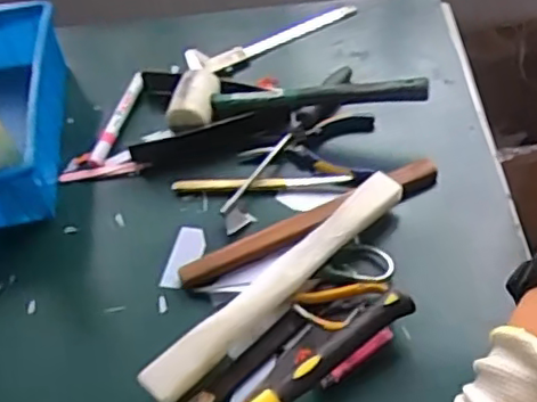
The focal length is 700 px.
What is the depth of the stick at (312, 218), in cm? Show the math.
Endpoints: (180, 282), (437, 168)
Real size: about 27.8 cm
Apparent size = sqrt((437 - 180)^2 + (282 - 168)^2) = 281 px
Distance from the camera = focal length * real size / apparent size = 700 * 27.8 / 281 = 69.3 cm
